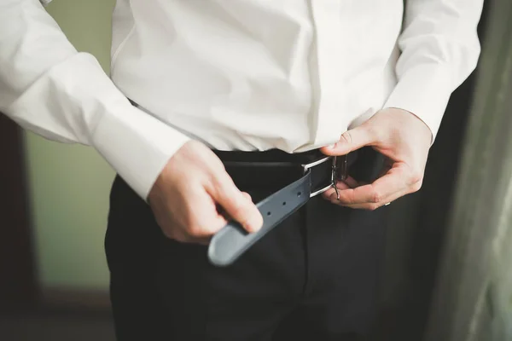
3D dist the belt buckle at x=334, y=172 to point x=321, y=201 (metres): 0.027
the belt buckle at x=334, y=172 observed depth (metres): 0.608
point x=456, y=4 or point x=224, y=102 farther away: point x=456, y=4
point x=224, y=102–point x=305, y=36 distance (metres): 0.081
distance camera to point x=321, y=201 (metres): 0.609
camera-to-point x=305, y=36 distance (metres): 0.546
